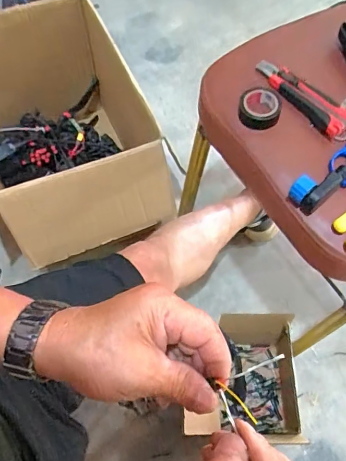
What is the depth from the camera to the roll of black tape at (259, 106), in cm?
52.9
